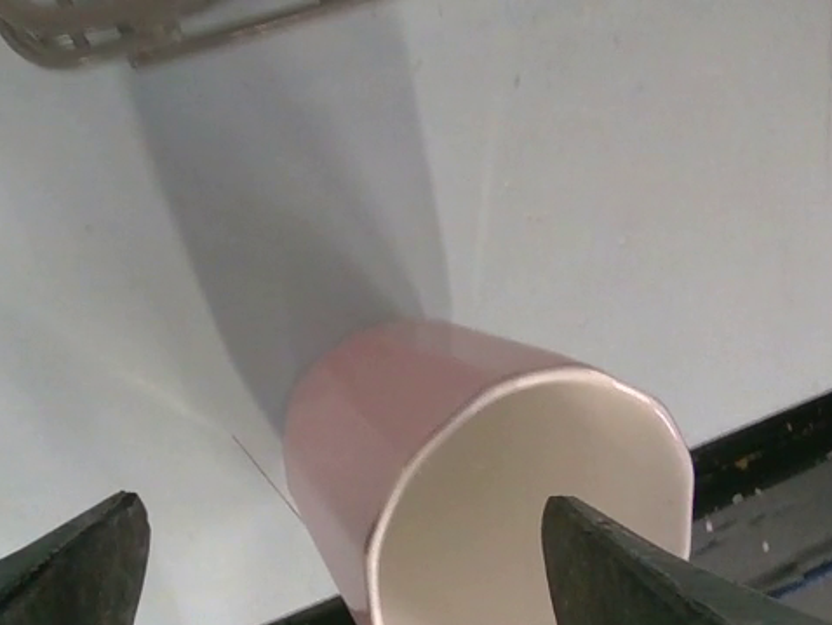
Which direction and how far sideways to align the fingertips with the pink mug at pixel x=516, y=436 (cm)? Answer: right by 5.0
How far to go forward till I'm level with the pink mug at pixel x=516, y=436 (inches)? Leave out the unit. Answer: 2.1
